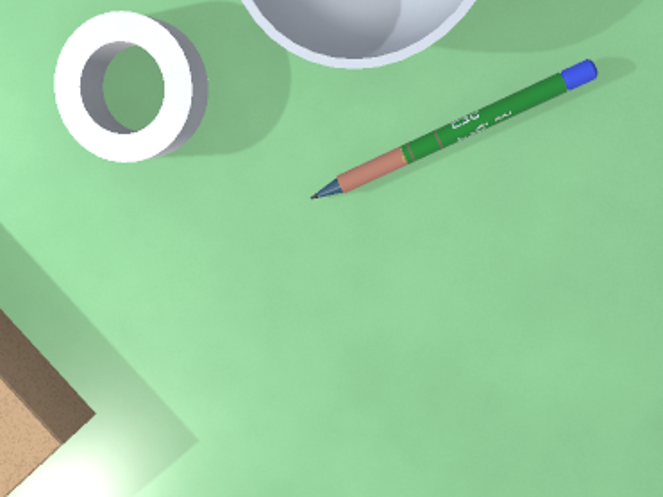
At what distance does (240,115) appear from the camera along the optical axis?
0.27 metres

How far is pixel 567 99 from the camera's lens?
0.26m

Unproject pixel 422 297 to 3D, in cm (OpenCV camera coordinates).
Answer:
(3.3, 1.8, 27.7)

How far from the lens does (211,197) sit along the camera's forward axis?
0.28 metres

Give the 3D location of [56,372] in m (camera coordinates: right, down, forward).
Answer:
(-0.114, 0.052, 0.302)

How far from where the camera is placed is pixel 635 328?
26.9 centimetres

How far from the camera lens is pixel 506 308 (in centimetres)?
27.3

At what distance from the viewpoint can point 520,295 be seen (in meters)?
0.27

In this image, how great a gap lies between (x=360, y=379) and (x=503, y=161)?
0.313ft

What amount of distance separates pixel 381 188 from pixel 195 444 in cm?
12.8

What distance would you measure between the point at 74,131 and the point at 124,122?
0.02m

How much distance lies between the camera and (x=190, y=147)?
27.8 centimetres

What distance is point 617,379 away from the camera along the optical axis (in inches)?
10.75
